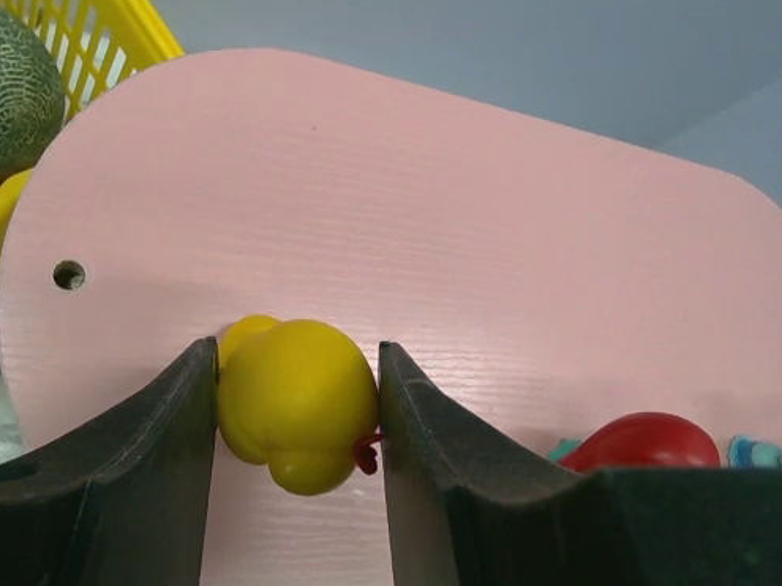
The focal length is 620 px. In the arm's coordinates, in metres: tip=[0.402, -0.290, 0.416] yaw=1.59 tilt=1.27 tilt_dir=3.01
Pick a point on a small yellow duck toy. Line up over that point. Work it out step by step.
Small yellow duck toy: at (296, 386)
Spot straight below the gripper: (300, 357)
Gap right in the image ≈ -0.007 m
Gap up in the image ≈ -0.011 m
Image right, in the arm's axes = (cos(yaw), sin(yaw)) = (cos(1.59), sin(1.59)) = (-0.019, 1.000)
Image up, in the arm's axes = (-sin(yaw), cos(yaw)) = (-1.000, -0.019)
Move = gap right × image right + gap up × image up = -0.007 × (-0.019, 1.000) + (-0.011) × (-1.000, -0.019) = (0.011, -0.007) m
New position = tip + move = (0.402, -0.290) + (0.011, -0.007) = (0.413, -0.297) m
Length of the move = √(0.011² + (-0.007)²) = 0.013 m
Already lined up (within 0.02 m)? 0.013 < 0.02, so yes
